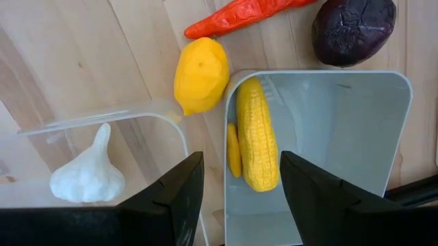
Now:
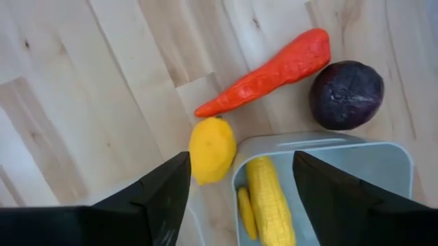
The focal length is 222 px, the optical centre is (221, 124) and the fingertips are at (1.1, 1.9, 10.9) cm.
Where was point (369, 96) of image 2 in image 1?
[381, 24]
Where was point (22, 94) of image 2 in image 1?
out of view
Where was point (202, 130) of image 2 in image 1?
[194, 49]
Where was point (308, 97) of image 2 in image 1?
[312, 26]
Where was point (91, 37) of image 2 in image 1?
out of view
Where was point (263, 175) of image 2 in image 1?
[255, 107]
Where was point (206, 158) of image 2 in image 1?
[196, 82]
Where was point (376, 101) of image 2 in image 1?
[387, 30]
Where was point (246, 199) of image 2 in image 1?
[234, 135]
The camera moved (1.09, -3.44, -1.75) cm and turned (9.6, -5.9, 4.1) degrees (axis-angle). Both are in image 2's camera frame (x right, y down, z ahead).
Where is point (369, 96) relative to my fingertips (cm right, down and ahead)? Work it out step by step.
In image 1: (381, 24)
Lens distortion: small
Corrected for the turn = (381, 24) rotated by (-9.6, 5.9, -4.1) degrees = (400, 48)
Shift in y = 48 - 96 = -48 px
Pixels from centre = 48 - 124 = -76 px
Depth = (focal length · move down - pixels from centre · move ahead) / shift = (222 · (-3.44) - (-76) · (-1.75)) / (-48) = (-763.68 - 133) / (-48) = -896.68 / (-48) = 18.7 cm
Right of the camera ≈ 12.7 cm
Down from the camera ≈ -2.4 cm
Offset = (right, down, depth) - fingertips = (12.7, -2.4, 18.7) - (1.1, 1.9, 10.9) = (11.6, -4.3, 7.8) cm
If I closed now, would that point be between the fingertips? no
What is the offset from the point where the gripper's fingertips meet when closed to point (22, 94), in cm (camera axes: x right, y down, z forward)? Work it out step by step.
In image 1: out of view, so can't triangulate
Estimated depth ≈ 23.1 cm
Right of the camera ≈ -20.9 cm
Down from the camera ≈ -3.2 cm
Offset = (right, down, depth) - fingertips = (-20.9, -3.2, 23.1) - (1.1, 1.9, 10.9) = (-22.0, -5.1, 12.2) cm
If I closed now, would that point be between the fingertips? no
